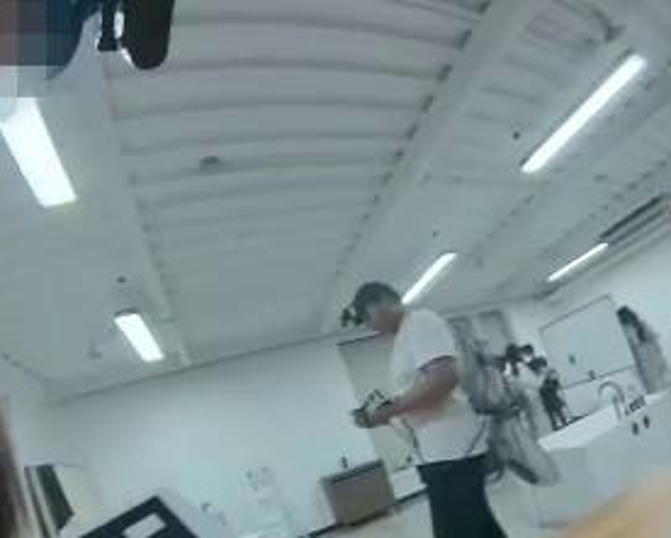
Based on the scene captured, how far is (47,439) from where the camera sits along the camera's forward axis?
309.6 cm

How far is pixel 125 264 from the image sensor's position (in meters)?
2.619

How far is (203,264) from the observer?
9.963ft

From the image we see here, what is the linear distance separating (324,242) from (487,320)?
2740 mm

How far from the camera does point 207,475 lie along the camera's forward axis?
3634mm

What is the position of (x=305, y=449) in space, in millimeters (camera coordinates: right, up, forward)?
(-379, -2133, 4019)

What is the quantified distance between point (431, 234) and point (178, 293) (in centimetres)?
253.4

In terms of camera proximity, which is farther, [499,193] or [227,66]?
[499,193]

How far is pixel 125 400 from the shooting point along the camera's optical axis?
3.903 m

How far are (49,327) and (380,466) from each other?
3.830m

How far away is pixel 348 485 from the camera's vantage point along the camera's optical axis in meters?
3.747

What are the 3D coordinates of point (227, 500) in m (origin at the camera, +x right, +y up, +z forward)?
(-1.290, -2.572, 3.526)

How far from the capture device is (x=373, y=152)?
2.636 metres

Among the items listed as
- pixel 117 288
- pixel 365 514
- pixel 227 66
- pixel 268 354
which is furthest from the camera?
pixel 268 354

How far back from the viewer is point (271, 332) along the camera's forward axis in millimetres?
4571

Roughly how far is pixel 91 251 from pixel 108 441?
2.628m

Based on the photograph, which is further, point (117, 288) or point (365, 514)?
point (365, 514)

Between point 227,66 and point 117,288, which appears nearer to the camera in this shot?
point 227,66

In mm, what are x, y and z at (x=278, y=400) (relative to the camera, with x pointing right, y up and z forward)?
(-720, -1587, 4283)

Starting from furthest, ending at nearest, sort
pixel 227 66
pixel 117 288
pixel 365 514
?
1. pixel 365 514
2. pixel 117 288
3. pixel 227 66

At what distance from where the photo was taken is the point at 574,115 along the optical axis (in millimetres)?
2346

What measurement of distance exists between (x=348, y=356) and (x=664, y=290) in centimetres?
441.3

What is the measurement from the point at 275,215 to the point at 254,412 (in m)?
2.534
